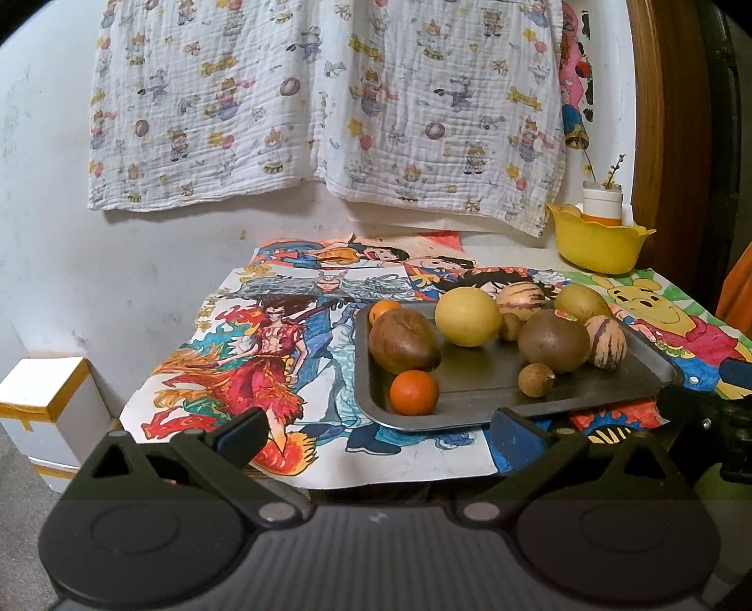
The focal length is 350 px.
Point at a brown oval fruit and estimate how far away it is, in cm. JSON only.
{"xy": [557, 342], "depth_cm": 25.8}
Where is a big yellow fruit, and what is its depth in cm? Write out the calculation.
Pixel: (468, 319)
Edge pixels: (453, 289), (481, 344)
Span in the image = √((481 − 453)² + (344 − 289)²) = 62 px
Physical span ≈ 5.7 cm
Distance from the camera = focal length × physical span ÷ span in the image = 350 × 5.7 ÷ 62 = 32.2 cm
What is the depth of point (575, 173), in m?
0.606
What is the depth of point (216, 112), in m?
0.496
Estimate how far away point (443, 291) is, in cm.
45.4
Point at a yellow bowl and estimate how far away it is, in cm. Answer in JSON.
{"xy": [601, 249], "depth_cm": 50.4}
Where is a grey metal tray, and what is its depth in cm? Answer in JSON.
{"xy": [476, 380], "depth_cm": 27.5}
